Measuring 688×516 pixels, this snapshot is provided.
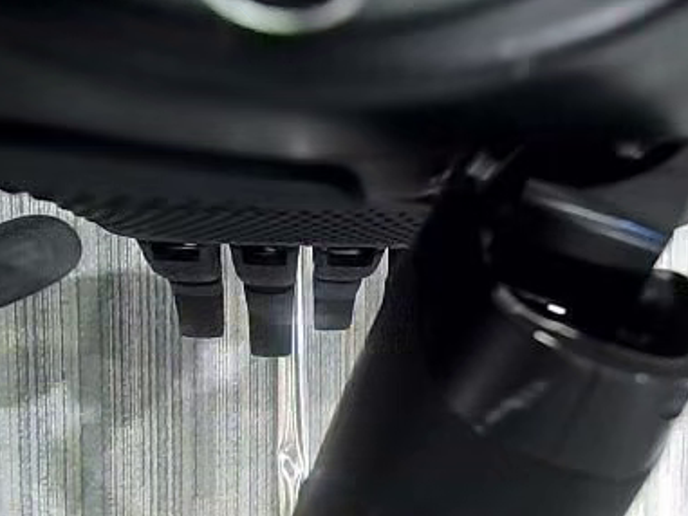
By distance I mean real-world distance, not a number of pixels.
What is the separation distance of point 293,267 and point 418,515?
9.1 cm

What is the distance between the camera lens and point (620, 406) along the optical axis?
0.169ft

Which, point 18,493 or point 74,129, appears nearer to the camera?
point 74,129

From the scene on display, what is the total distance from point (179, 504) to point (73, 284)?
26.8 cm

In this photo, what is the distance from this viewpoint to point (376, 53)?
4.9cm

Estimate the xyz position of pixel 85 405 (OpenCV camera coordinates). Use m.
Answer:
(-0.273, 0.155, 0.552)

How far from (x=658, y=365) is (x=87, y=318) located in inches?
23.38

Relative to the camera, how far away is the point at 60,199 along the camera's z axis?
7.5cm

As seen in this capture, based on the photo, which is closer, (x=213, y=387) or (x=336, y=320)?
(x=336, y=320)

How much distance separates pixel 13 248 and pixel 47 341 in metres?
0.107

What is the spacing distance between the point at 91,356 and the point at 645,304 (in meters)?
0.592

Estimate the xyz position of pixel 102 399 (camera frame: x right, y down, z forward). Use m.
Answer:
(-0.259, 0.151, 0.559)

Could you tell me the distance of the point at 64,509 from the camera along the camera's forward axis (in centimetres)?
53.3

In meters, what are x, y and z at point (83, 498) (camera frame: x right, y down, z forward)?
(-0.278, 0.255, 0.541)

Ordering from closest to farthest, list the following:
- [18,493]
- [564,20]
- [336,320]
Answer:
1. [564,20]
2. [336,320]
3. [18,493]

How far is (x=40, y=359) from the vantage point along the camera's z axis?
54.0cm

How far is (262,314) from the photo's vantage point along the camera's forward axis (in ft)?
0.559

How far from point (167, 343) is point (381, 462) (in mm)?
574

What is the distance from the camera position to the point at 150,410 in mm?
578

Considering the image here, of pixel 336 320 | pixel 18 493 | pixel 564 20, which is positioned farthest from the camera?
pixel 18 493

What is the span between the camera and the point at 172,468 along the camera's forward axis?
0.580m

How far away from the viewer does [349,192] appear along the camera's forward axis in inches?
2.51

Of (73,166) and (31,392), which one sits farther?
(31,392)
